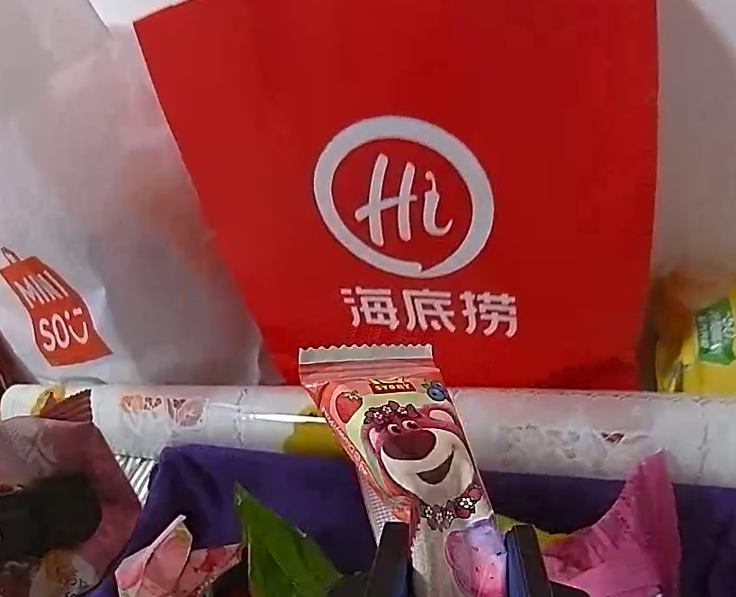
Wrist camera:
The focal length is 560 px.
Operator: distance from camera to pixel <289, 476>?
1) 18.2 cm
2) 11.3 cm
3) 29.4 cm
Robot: 3
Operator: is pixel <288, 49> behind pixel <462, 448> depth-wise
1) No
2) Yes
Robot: 2
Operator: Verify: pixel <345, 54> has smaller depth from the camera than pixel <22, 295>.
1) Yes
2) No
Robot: 1
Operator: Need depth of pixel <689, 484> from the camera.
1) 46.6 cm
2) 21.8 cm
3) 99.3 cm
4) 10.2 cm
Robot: 2
